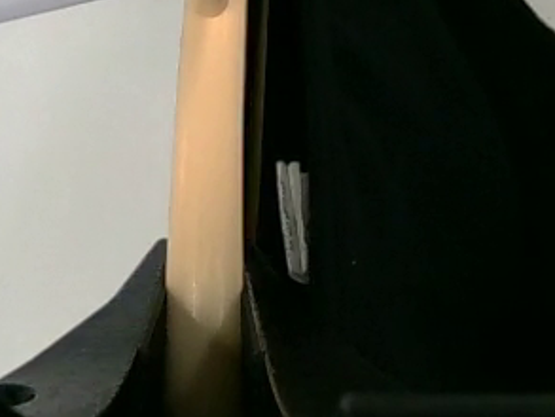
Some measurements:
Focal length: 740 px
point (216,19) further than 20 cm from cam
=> No.
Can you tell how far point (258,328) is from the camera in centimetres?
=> 10.3 cm.
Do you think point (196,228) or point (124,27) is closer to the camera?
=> Point (196,228).
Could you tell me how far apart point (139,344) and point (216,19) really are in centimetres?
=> 6.5 cm.
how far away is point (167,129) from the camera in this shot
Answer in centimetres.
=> 71.7 cm.
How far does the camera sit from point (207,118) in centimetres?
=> 12.7 cm.
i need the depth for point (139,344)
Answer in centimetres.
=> 9.5 cm.
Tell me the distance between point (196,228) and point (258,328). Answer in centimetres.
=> 2.3 cm.
